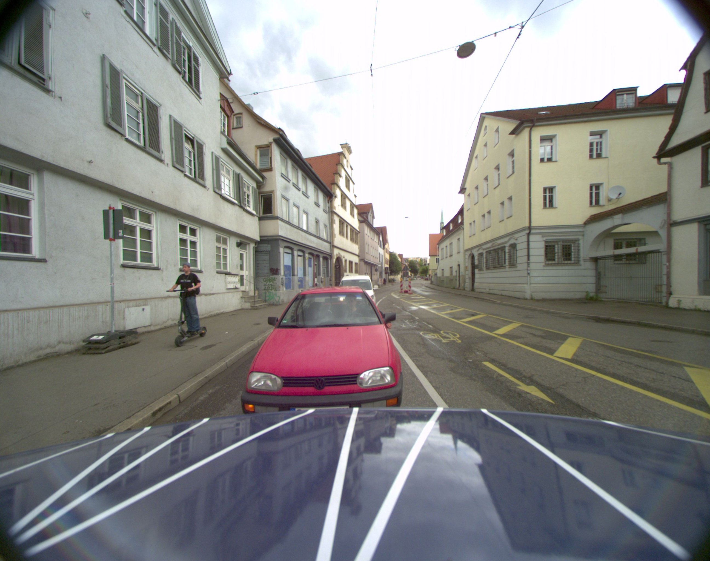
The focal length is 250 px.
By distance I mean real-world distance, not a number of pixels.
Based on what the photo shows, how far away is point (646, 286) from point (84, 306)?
24.8 meters

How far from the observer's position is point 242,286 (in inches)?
502

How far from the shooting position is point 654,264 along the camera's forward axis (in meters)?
14.6

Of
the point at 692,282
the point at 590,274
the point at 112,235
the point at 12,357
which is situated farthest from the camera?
the point at 590,274

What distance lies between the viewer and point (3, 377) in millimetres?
3979

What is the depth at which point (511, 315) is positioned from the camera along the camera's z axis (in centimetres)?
1078

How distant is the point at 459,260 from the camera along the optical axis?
29561 mm

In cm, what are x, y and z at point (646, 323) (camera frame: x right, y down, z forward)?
(964, 135, 829)

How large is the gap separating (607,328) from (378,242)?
4103 cm

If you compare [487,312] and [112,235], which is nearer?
[112,235]

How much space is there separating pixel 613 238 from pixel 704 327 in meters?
9.75

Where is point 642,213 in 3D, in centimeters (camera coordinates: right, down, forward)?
(1350, -330, 1178)

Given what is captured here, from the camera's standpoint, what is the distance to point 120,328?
234 inches

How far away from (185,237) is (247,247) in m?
4.66

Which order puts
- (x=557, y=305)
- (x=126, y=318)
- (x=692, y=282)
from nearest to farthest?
1. (x=126, y=318)
2. (x=692, y=282)
3. (x=557, y=305)

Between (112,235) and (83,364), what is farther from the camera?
(112,235)

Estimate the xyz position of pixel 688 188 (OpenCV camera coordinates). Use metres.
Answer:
(13.24, -3.78, 9.95)

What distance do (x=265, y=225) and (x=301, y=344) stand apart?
12.7m

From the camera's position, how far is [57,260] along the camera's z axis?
4833 mm

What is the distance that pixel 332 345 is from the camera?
299 cm

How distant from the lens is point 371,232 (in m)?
41.6

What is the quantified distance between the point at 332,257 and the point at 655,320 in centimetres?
2033

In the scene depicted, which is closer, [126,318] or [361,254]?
[126,318]
